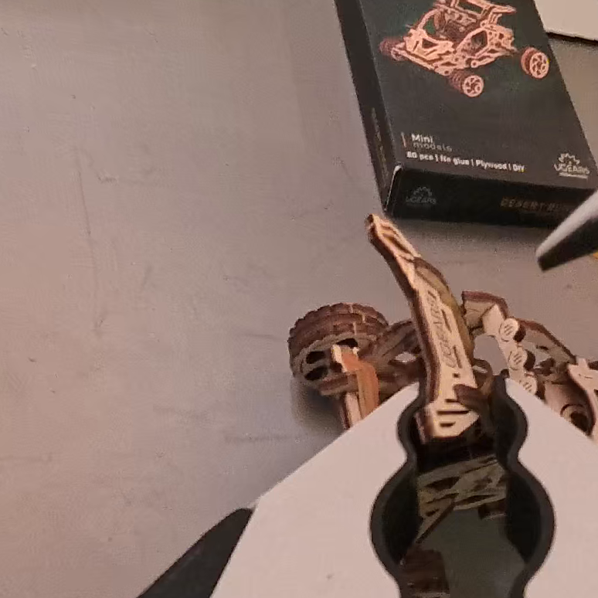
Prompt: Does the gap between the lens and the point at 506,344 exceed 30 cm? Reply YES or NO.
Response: NO

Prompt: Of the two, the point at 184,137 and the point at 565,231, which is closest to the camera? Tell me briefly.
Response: It looks like the point at 565,231 is nearer.

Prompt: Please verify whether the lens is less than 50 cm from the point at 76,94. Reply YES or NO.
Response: YES

